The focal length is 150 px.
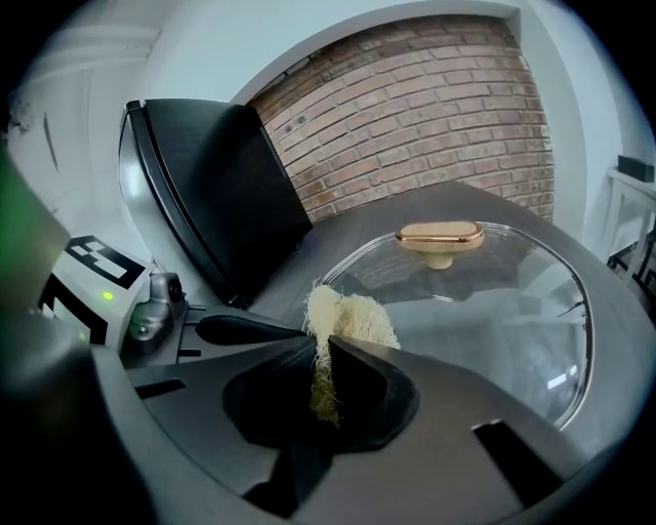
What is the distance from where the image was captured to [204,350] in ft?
0.246

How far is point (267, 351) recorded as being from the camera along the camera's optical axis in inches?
2.86

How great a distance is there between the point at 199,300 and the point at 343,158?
679 mm

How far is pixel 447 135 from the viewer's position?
1.260 ft

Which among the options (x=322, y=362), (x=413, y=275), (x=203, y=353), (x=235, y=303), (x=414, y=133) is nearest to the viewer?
(x=203, y=353)

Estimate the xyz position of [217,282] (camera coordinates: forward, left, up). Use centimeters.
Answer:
(24.3, 19.3, -4.2)

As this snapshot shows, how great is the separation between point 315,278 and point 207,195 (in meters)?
0.262

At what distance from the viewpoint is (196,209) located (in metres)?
0.220

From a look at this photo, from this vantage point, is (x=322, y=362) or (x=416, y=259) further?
(x=416, y=259)

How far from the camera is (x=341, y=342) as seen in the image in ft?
0.299

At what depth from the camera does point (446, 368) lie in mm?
47

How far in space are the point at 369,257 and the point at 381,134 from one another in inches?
20.94

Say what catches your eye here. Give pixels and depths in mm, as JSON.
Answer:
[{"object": "loofah scrubber", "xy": [347, 313], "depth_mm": 111}]

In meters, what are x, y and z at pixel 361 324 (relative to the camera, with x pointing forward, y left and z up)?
(0.106, -0.026, -0.048)

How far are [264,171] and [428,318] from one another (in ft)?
1.554

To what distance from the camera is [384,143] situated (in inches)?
18.98

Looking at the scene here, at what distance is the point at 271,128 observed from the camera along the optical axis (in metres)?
0.566

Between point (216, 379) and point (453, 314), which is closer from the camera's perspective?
point (216, 379)
